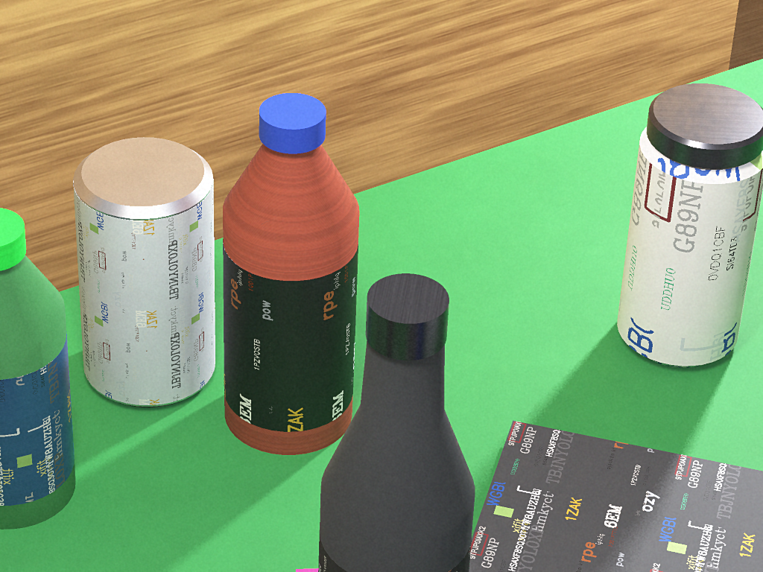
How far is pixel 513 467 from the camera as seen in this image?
1.089 meters

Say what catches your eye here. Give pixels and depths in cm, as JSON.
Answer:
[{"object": "can", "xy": [146, 270], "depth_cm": 107.3}]

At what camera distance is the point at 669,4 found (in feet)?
4.960

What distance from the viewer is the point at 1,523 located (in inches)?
41.51

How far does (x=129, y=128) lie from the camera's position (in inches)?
51.86

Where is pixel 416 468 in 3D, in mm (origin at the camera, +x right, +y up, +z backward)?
(13, -68, -853)

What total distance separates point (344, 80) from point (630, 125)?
6.98 inches

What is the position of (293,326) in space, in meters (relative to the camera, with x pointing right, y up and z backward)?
(-0.041, -0.019, -1.057)

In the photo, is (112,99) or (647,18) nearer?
(112,99)

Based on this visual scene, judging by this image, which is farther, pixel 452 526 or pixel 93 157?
pixel 93 157

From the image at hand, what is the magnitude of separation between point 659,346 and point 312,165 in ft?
0.761

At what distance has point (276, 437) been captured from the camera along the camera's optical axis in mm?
1099

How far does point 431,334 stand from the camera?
0.823 m

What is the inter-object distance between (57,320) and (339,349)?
14.3 cm

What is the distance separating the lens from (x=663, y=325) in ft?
3.767

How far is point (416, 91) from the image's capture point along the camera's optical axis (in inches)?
56.21

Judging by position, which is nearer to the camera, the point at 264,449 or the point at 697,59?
the point at 264,449

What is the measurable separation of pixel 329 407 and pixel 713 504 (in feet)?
0.616
